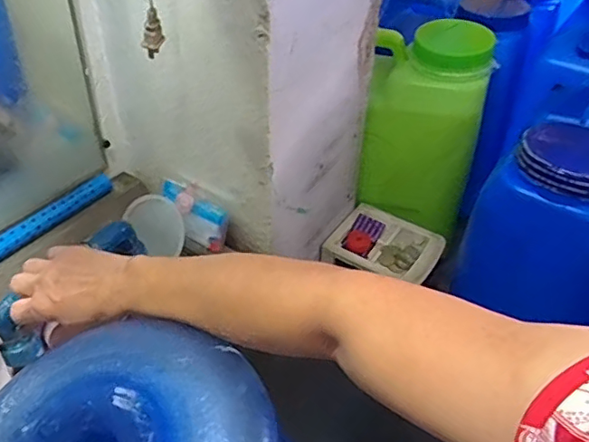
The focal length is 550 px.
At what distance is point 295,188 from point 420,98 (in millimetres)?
262

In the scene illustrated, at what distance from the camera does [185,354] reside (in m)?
0.429

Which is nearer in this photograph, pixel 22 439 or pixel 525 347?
pixel 525 347

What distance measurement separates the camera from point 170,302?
458 mm

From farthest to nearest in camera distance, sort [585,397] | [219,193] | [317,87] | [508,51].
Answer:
[508,51] > [219,193] > [317,87] > [585,397]

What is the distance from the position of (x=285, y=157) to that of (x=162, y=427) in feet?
1.181

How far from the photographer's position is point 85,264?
51.7 centimetres

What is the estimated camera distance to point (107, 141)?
762 mm

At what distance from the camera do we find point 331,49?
0.673 metres

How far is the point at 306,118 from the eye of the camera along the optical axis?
2.236 ft

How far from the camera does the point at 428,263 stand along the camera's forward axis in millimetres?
870

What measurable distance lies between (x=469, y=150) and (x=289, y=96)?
386mm

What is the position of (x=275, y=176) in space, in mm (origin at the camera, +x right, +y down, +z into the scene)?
(-23, -55, 670)

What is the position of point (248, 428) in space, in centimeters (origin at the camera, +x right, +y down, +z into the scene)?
(-3.2, 14.5, 39.1)

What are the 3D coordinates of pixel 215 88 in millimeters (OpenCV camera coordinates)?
(-90, -152, 631)

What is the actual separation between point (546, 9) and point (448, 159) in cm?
38.4

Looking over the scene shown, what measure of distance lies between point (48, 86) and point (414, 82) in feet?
1.846

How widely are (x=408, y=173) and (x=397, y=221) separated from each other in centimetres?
8.3

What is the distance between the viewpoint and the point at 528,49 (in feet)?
3.046

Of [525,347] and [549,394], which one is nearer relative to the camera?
[549,394]

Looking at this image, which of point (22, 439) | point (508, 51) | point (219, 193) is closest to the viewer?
point (22, 439)

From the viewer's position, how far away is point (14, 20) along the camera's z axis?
0.813 metres

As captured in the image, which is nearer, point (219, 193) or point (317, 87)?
point (317, 87)
